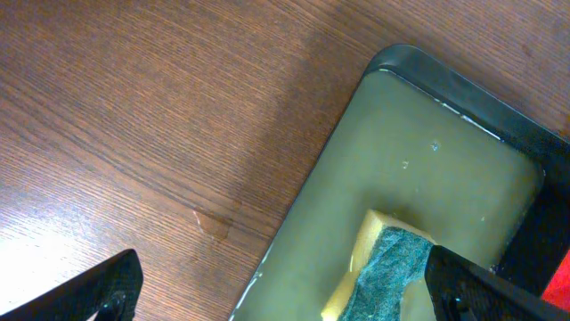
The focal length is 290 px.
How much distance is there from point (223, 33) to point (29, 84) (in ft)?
0.471

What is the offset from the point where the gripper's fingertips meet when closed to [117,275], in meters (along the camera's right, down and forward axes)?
(-0.047, -0.001, -0.013)

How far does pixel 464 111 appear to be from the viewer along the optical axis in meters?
0.223

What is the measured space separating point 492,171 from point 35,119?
354 mm

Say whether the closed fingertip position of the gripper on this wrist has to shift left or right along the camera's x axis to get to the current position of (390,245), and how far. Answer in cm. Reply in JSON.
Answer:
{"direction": "right", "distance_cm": 7.5}

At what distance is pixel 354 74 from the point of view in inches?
8.77

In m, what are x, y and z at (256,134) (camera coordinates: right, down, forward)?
(-0.023, -0.020, 0.220)

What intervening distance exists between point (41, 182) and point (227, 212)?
138 mm

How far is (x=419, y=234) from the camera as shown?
214 millimetres

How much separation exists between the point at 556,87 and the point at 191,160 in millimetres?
301

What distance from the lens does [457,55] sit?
228 mm

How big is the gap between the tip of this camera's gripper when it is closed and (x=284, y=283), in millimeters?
147

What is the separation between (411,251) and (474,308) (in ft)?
0.460

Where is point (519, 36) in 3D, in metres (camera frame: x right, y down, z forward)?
(0.189, -0.101, 0.231)

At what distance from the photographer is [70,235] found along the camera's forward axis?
0.706ft

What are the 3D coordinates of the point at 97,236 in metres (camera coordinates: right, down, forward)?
(-0.143, 0.057, 0.217)

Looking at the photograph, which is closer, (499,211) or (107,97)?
(107,97)

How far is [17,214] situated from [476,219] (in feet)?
1.167

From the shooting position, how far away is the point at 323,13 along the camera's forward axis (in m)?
0.218

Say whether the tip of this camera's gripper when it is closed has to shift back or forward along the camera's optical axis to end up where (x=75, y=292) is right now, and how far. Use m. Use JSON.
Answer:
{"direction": "back", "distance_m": 0.029}

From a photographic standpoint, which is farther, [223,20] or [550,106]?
[550,106]

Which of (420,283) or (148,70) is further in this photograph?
(420,283)

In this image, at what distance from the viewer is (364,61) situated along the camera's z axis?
22.3cm

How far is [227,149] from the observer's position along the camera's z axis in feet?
0.720

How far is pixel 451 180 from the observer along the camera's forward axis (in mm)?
232
